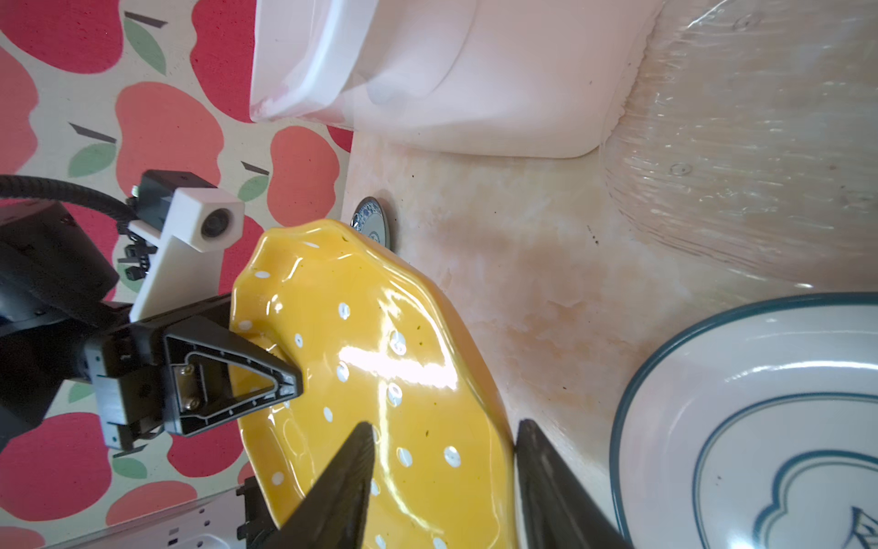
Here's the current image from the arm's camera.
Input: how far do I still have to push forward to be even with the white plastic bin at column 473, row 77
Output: 8 centimetres
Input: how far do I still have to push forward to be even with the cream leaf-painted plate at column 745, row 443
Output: 3 centimetres
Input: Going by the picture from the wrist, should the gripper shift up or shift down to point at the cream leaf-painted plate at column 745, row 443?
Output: Down
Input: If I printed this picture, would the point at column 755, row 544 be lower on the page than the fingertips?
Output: Yes
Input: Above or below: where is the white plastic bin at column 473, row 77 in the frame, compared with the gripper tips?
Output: Above
